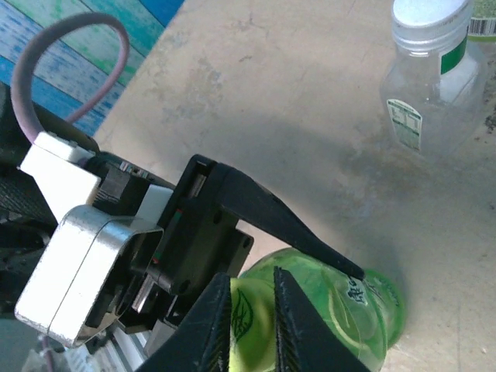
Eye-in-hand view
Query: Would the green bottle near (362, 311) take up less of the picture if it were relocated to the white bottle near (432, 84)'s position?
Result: Yes
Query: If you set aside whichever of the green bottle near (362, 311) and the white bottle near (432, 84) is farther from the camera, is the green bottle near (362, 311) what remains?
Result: Yes
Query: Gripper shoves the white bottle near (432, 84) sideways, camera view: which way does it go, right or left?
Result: Right
